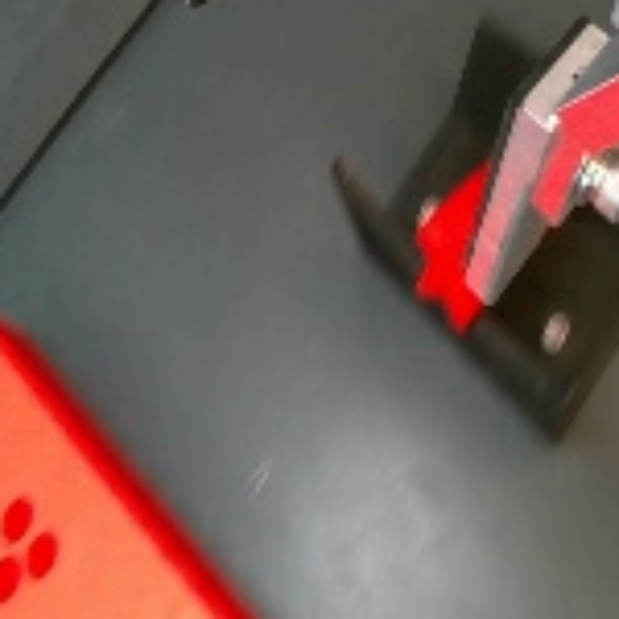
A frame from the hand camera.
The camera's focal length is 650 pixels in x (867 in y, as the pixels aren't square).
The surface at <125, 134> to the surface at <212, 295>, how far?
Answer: About 0.112 m, straight-line.
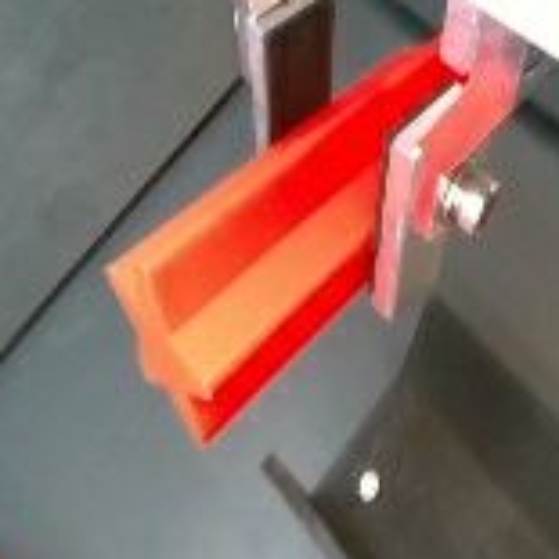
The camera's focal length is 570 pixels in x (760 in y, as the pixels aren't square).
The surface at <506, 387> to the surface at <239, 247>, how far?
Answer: About 0.184 m, straight-line.
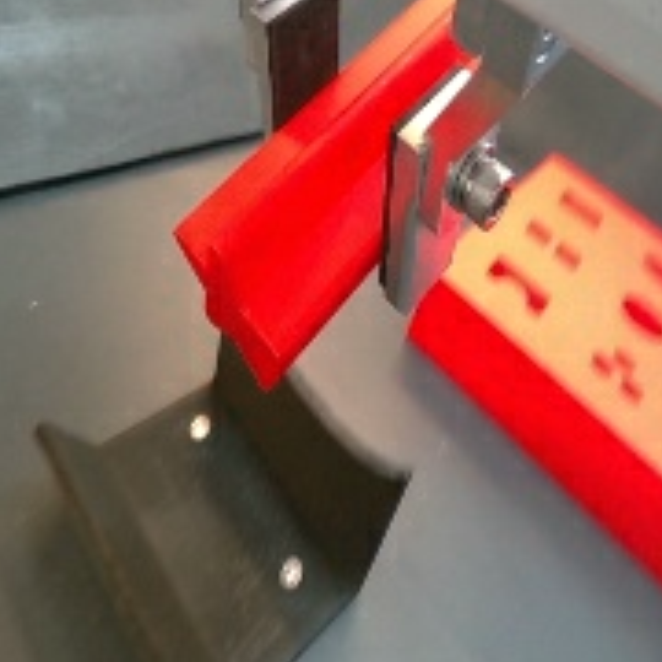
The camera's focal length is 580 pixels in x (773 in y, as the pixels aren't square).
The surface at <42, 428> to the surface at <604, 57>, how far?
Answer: About 0.244 m, straight-line.
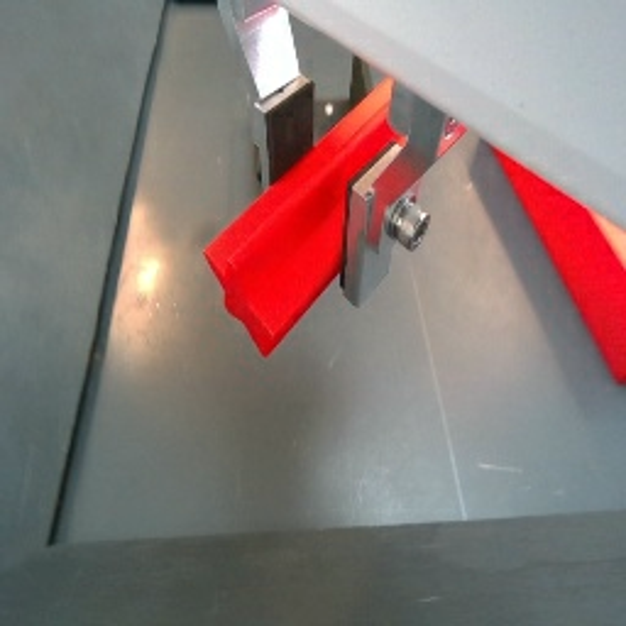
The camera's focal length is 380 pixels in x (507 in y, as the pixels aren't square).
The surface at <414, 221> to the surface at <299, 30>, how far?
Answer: About 0.436 m, straight-line.
